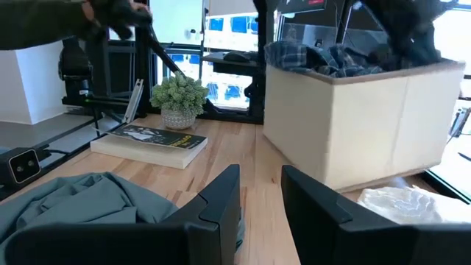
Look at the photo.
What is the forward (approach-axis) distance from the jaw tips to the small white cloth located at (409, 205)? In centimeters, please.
17.6 cm from the fingertips.
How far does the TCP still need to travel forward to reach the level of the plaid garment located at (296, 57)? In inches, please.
14.4 in more.
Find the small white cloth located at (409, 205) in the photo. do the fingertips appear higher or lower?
In the photo, the fingertips appear higher than the small white cloth located at (409, 205).
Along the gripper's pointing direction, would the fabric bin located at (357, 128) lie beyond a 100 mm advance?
yes
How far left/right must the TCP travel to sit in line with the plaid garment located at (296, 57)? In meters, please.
From here, 0.094 m right.
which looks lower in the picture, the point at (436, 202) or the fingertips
In the picture, the point at (436, 202) appears lower than the fingertips.
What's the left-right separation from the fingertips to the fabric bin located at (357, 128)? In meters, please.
0.177 m right, approximately.
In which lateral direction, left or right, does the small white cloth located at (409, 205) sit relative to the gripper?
Should be right.
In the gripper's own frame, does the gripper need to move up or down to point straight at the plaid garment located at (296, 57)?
For pointing at the plaid garment located at (296, 57), the required vertical shift in the gripper's frame is up.
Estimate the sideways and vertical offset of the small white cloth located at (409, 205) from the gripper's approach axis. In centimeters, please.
Move the gripper 22.6 cm right and 15.3 cm down.
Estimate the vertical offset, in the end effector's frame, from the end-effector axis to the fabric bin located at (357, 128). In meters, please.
The TCP, moving up or down in gripper coordinates to center on the fabric bin located at (357, 128), needs to go 0.069 m down.
